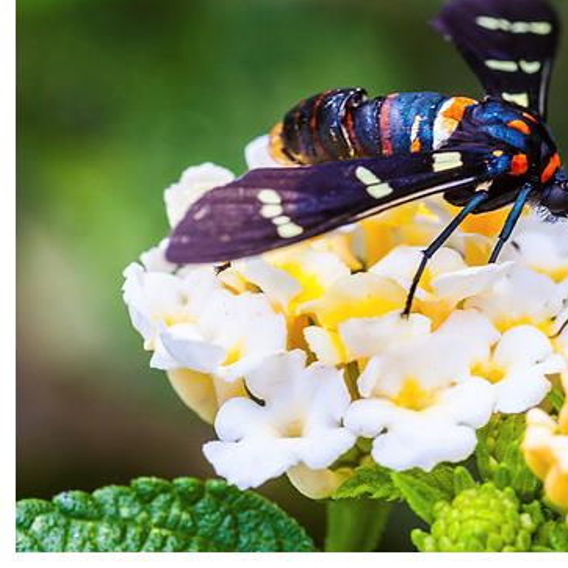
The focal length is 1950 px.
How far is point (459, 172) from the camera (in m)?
0.124
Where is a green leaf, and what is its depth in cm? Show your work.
Pixel: (158, 521)
Edge pixels: (17, 518), (309, 537)
Span in the image = sqrt((309 - 17)**2 + (537 - 518)**2) = 293 px
True span ~ 1.9 cm
Depth = focal length * true span / span in the image = 1950 * 1.9 / 293 = 12.6 cm
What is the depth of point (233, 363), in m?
0.115
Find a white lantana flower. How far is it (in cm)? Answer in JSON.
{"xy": [363, 334], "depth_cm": 11.3}
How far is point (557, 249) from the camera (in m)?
0.128
